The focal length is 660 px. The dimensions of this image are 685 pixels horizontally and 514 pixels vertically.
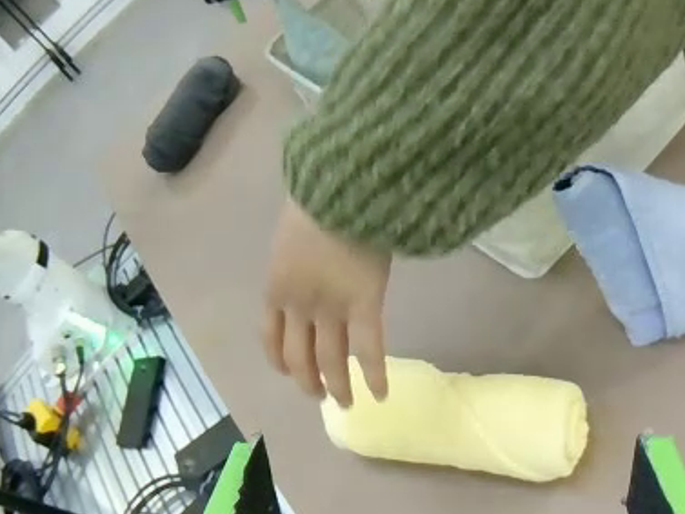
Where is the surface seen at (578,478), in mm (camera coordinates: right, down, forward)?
(193, 185, 500)

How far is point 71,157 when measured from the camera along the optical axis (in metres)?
3.322

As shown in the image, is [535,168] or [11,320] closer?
[535,168]

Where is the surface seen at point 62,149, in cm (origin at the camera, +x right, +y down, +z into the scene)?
(-157.8, -59.5, 343.8)

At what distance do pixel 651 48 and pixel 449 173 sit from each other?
129 mm

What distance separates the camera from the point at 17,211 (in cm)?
337.9

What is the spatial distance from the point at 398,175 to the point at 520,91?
0.258 ft

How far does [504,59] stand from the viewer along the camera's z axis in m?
0.309

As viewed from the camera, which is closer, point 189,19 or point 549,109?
point 549,109

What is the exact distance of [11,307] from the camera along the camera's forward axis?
9.545ft

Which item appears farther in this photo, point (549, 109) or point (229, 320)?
point (229, 320)

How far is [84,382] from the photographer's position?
1.080 m

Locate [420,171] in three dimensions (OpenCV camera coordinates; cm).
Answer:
(4.1, -4.5, 34.5)

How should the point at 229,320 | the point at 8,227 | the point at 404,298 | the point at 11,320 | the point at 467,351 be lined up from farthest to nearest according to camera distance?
1. the point at 8,227
2. the point at 11,320
3. the point at 229,320
4. the point at 404,298
5. the point at 467,351

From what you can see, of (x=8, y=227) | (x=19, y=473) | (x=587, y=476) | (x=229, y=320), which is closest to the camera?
(x=587, y=476)

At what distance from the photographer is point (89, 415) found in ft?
3.477

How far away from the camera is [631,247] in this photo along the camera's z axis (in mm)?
452

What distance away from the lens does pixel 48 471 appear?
3.307 ft

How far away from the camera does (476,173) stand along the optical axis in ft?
1.122

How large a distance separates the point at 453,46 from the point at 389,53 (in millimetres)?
34

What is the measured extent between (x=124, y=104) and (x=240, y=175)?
2.677m

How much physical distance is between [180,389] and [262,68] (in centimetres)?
53.5

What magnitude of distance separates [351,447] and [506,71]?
1.220 ft
